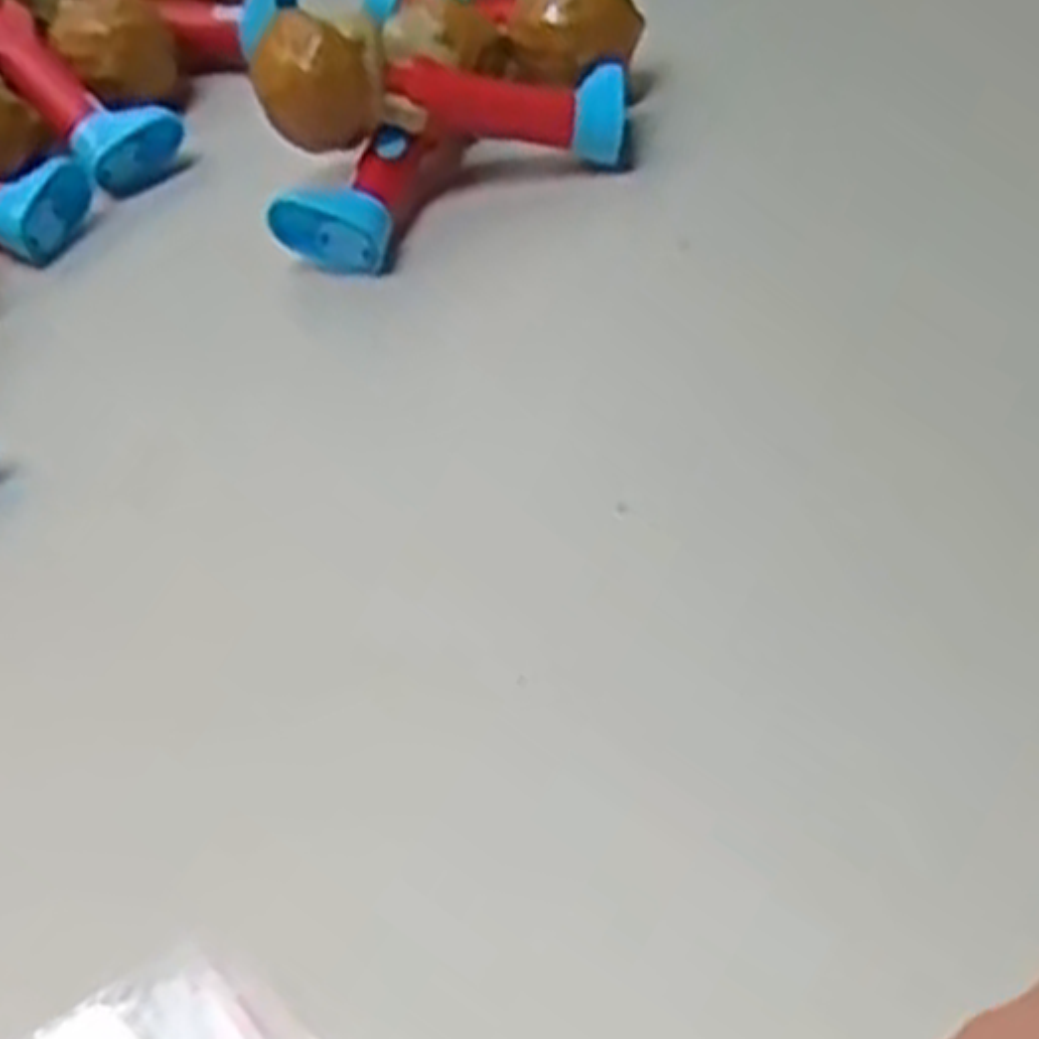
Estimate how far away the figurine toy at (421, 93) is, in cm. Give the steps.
Edges: (250, 72), (626, 136)
True span: about 13.2 cm
Span in pixels = sqrt((626 - 250)^2 + (136 - 72)^2) = 381 px
Focal length: about 1590 px
Depth = focal length * true span / span in pixels = 1590 * 13.2 / 381 = 55.1 cm
